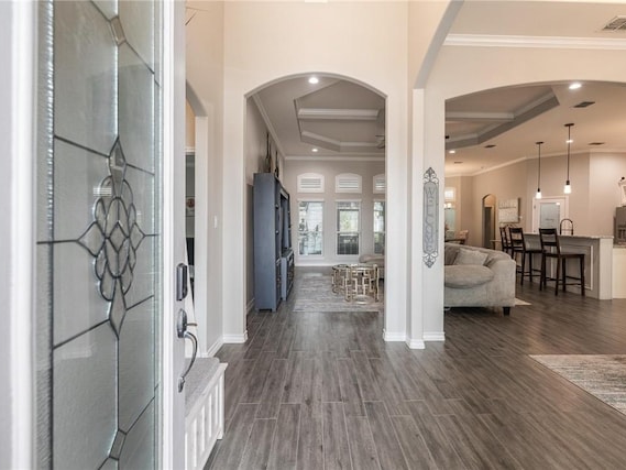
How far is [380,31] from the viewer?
389 centimetres

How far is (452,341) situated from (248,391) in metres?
2.37

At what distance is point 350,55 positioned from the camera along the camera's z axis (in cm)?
390

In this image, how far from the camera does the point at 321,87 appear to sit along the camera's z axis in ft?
16.6

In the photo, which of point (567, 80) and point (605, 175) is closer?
point (567, 80)

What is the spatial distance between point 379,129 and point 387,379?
18.8 ft

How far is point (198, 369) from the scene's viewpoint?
1.96 m

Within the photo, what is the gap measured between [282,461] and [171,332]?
4.32 feet

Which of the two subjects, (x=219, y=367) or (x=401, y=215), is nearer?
(x=219, y=367)

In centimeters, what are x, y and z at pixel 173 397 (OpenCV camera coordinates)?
(-42, 50, 106)

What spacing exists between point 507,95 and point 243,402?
231 inches

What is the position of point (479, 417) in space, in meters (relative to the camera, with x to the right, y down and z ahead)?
(1.13, 1.24, 2.31)

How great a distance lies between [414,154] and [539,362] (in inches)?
94.3

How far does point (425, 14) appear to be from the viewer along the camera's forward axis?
10.6 ft

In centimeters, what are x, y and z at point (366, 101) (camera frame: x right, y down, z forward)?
(92, -226, 585)

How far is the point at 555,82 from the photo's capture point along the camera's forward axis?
3883 mm

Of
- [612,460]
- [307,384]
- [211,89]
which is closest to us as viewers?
[612,460]

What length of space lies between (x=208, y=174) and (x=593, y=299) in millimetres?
6641

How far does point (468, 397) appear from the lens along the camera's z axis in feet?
8.44

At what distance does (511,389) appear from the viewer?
2709mm

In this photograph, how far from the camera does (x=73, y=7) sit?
0.71m

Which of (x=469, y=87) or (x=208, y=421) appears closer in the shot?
(x=208, y=421)

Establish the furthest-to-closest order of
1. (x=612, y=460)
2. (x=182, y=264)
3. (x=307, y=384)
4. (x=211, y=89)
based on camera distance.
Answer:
(x=211, y=89), (x=307, y=384), (x=612, y=460), (x=182, y=264)
